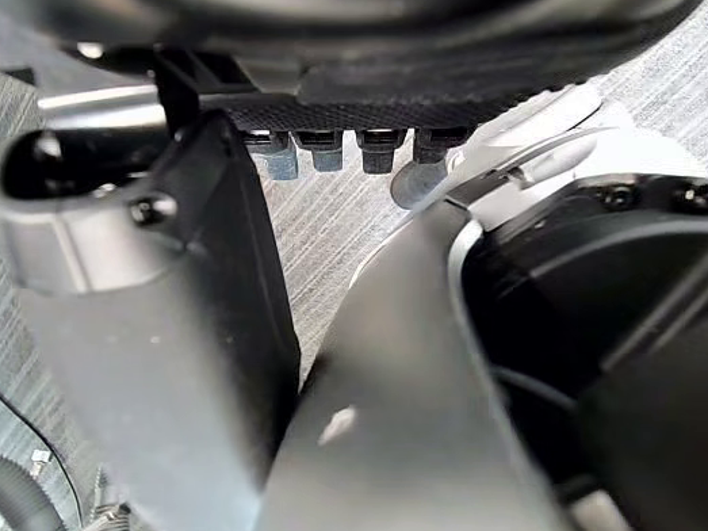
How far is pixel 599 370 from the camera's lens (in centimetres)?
12.1

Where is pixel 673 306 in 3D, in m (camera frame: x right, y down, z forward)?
(0.087, 0.011, 0.113)

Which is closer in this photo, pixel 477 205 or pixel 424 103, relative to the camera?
pixel 424 103

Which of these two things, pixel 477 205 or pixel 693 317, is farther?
pixel 477 205

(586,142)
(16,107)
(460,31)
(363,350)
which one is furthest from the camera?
(16,107)

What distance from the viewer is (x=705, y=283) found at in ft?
0.357

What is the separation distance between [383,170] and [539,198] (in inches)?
2.23

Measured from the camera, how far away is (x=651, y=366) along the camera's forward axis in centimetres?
8.0

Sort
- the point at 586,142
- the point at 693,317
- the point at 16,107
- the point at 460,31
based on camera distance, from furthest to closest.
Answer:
the point at 16,107 → the point at 586,142 → the point at 693,317 → the point at 460,31

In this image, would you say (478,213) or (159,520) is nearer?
(159,520)

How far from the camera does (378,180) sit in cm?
65.6

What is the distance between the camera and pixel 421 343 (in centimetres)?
6.5

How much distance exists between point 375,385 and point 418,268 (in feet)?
0.092

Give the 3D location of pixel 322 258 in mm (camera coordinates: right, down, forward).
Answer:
(-54, -13, 717)

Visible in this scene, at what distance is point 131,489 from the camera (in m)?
0.061

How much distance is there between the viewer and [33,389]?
886 mm

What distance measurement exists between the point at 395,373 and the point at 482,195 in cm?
12.3

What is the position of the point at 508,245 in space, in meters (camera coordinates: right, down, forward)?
(0.050, -0.006, 0.134)

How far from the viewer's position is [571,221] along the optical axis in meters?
0.130

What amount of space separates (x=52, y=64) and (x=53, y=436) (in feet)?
3.750

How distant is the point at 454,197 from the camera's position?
0.188 m

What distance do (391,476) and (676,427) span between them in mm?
48

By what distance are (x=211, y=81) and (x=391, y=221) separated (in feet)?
2.033
